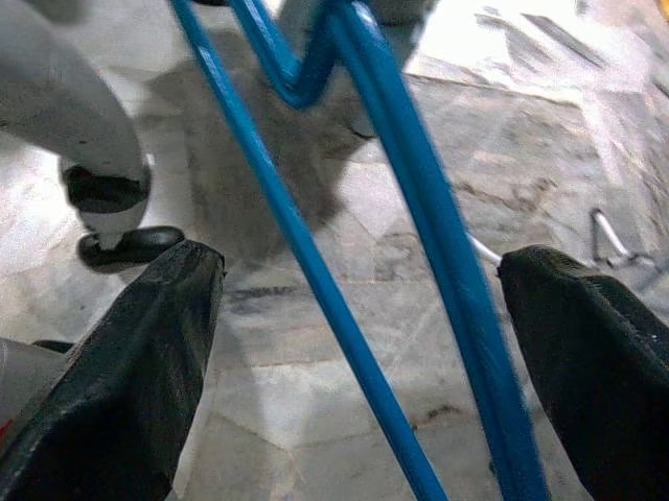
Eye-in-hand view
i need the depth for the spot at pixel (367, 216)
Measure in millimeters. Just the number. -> 918
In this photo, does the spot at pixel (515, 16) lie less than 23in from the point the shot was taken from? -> No.
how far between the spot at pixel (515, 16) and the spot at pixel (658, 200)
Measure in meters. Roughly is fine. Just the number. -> 0.68
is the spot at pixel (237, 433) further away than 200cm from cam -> No.
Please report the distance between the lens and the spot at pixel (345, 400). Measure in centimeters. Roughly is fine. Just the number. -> 81
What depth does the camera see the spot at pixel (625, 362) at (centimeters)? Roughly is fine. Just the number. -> 6
